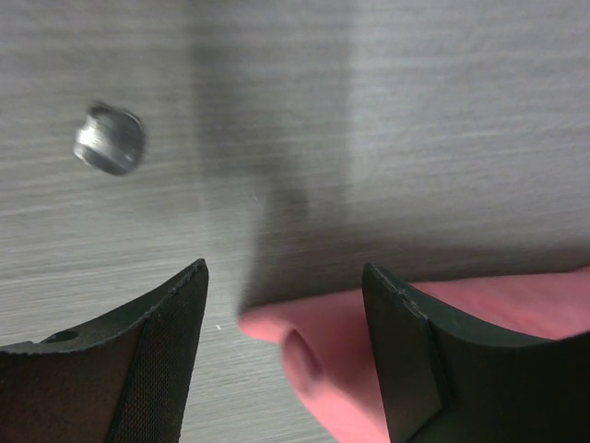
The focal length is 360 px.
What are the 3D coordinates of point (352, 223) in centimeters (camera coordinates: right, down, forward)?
(3.0, 0.0, 19.1)

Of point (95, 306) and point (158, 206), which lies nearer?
point (158, 206)

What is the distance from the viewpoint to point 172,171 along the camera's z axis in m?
0.156

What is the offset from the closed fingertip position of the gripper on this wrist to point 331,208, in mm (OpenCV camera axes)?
(21, -26, 34)

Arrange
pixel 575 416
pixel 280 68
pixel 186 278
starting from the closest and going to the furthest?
pixel 575 416 → pixel 186 278 → pixel 280 68

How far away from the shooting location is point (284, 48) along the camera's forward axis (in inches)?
5.49

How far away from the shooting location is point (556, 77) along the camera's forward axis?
170 mm

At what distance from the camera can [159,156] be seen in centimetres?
15.1

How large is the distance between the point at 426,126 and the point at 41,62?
15.7 centimetres

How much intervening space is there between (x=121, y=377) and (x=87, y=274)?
0.403 feet

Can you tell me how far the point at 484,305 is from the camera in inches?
7.49

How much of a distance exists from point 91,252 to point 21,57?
8.4 centimetres

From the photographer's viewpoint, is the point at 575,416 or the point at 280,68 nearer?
the point at 575,416

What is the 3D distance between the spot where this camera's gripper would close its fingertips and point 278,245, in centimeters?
4.0

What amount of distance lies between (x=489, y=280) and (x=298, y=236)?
0.390ft

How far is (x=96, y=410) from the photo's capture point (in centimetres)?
6.3

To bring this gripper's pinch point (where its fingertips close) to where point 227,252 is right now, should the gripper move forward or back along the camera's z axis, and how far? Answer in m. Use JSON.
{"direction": "forward", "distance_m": 0.035}

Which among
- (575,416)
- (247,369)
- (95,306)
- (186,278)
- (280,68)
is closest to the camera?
(575,416)

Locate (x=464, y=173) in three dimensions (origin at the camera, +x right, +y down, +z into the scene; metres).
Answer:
(0.088, -0.026, 0.188)

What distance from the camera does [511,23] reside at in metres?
0.152

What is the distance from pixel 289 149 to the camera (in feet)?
0.532

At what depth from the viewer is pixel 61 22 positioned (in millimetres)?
121

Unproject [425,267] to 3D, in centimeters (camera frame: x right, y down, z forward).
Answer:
(7.9, 2.6, 22.0)

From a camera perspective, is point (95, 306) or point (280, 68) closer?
point (280, 68)

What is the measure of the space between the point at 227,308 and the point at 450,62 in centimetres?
16.6

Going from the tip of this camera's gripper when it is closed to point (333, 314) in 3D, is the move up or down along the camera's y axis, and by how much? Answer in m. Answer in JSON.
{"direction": "down", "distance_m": 0.026}

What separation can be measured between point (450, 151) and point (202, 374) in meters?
0.196
